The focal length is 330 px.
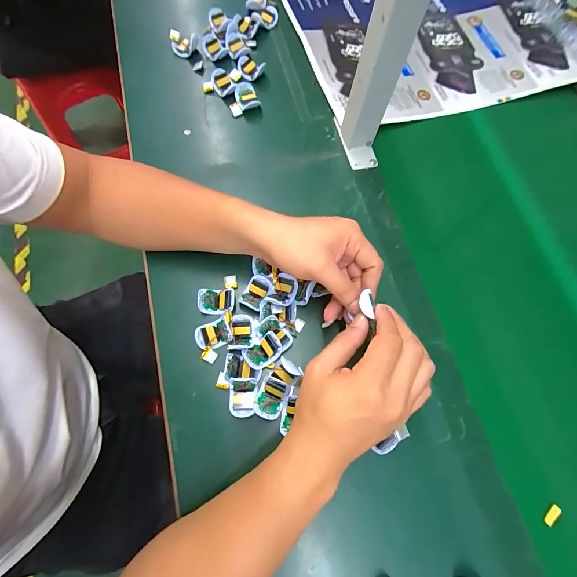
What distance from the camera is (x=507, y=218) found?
637mm

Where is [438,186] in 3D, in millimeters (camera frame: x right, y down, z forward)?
(300, -204, 655)

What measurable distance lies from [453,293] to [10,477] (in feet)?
2.635

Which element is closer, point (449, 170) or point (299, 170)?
point (299, 170)

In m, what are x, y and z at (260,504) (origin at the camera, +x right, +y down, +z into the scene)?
(-0.023, 0.179, 0.271)

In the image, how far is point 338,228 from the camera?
12.54 inches

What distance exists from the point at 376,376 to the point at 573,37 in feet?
2.433

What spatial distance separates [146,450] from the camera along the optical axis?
51.3cm

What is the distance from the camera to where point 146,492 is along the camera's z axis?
50.4 centimetres

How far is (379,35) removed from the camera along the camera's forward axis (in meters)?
0.330

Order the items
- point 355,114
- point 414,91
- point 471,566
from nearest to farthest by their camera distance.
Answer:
point 471,566
point 355,114
point 414,91

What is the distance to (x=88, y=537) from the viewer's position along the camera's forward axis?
0.471 metres

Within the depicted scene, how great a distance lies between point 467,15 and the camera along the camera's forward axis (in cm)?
60.9

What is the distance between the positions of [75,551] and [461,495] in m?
0.517

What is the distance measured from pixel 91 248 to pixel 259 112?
101.9 cm

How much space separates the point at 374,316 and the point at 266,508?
0.604ft

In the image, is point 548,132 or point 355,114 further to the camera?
point 548,132

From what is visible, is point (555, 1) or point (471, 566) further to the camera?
point (555, 1)

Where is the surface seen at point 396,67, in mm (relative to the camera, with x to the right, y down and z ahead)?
(118, -241, 358)

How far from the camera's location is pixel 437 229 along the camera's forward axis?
72.1 centimetres

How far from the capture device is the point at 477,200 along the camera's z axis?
644 mm

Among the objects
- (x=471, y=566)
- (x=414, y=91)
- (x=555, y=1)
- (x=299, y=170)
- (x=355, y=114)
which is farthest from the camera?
(x=555, y=1)

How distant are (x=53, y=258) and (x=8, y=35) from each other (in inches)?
26.10
